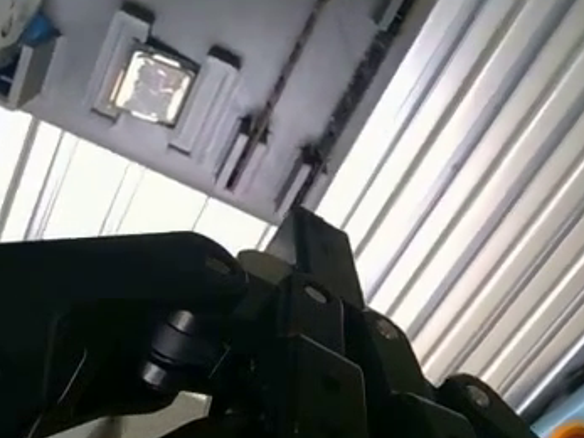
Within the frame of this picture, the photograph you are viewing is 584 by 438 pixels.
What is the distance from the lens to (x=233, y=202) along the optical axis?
1.230 feet

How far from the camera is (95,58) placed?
0.341m

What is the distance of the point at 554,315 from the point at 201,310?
0.361 m

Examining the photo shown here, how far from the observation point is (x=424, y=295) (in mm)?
411

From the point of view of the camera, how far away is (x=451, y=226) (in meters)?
0.391

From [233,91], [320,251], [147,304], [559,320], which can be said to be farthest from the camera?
[559,320]

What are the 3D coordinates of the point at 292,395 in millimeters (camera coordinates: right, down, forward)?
(0, 23, 84)

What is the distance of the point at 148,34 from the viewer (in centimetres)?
33.5

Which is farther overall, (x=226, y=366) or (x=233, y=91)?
(x=233, y=91)

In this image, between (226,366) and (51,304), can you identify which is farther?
(226,366)

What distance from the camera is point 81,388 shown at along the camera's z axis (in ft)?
0.313

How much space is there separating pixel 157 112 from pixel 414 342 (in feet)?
0.704

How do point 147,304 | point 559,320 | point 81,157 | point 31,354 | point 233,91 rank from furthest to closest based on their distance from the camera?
point 559,320
point 81,157
point 233,91
point 147,304
point 31,354

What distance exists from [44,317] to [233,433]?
2.9cm

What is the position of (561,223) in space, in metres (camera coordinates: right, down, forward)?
(0.157, 0.003, 0.389)

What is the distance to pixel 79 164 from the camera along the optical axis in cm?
37.4

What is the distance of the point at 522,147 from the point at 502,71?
4.5 centimetres

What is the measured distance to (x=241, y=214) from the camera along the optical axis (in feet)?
1.270

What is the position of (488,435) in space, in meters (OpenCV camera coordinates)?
(0.032, 0.035, 0.105)

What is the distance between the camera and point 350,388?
0.092 m

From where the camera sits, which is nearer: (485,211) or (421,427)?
(421,427)

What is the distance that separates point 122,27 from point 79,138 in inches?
2.82

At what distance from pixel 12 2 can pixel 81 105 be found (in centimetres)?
7.1
